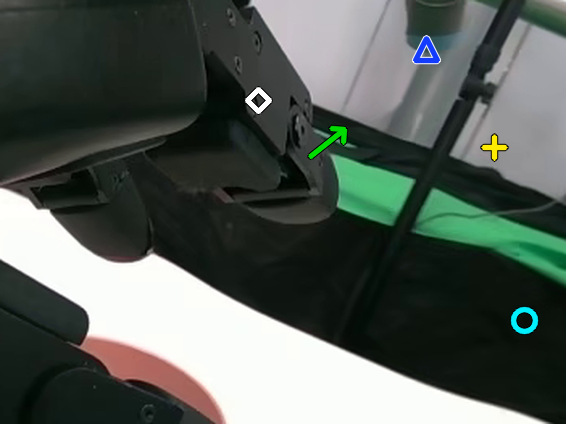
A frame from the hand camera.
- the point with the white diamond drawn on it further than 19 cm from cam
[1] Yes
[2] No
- [2] No
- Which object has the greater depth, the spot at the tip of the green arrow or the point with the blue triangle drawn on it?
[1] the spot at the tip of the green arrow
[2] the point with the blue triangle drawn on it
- [2] the point with the blue triangle drawn on it
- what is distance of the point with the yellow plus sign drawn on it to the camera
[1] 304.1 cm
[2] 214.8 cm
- [2] 214.8 cm
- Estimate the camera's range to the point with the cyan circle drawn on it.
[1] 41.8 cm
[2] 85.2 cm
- [2] 85.2 cm
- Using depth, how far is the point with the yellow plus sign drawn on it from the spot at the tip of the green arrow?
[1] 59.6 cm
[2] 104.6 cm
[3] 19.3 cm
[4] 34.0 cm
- [2] 104.6 cm
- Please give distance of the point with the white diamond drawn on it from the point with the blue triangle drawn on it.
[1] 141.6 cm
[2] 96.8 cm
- [1] 141.6 cm
